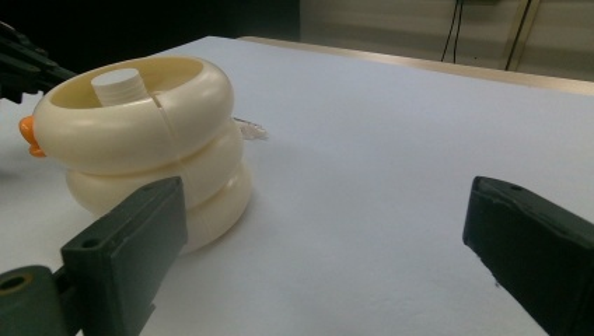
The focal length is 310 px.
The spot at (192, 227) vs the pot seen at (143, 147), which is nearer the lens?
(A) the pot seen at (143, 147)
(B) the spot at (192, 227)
(A) the pot seen at (143, 147)
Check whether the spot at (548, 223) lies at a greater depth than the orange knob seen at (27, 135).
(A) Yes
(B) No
(B) No
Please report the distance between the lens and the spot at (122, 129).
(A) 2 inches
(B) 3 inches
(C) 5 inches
(C) 5 inches
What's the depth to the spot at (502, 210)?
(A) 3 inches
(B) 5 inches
(A) 3 inches
